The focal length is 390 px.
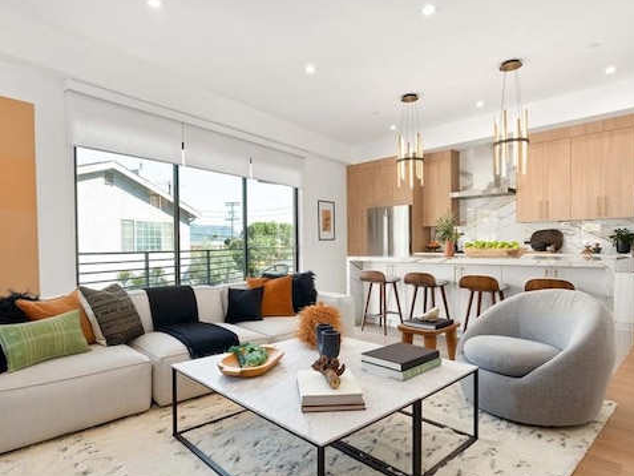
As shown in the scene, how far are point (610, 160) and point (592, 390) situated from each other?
377 centimetres

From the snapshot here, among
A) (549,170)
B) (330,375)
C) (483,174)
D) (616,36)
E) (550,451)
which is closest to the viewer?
(330,375)

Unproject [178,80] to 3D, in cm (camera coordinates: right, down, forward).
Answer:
(-155, -175, 437)

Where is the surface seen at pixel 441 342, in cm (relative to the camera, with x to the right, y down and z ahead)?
(138, 116, 426)

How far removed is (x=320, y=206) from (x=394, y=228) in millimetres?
1277

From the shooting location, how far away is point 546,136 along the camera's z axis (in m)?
5.32

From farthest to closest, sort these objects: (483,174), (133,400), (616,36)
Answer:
(483,174)
(616,36)
(133,400)

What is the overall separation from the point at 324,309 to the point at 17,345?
5.87 ft

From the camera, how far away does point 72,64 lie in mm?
3526

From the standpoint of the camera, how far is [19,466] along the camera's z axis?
6.08 feet

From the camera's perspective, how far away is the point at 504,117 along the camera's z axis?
364 centimetres

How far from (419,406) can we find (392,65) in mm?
3515

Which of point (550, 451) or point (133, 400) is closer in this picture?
point (550, 451)

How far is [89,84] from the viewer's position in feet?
12.0

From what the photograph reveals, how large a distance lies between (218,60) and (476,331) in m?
3.44

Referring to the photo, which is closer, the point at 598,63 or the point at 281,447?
the point at 281,447

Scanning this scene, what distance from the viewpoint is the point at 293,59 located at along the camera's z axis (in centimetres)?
393

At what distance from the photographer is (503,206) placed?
6.03 m

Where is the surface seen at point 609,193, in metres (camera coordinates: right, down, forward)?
(3.58, -0.54, 4.86)

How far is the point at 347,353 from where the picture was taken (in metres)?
2.33

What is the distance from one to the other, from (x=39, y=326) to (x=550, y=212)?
576 cm

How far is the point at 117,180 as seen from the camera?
425 cm

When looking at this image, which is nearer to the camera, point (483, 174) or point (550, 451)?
point (550, 451)
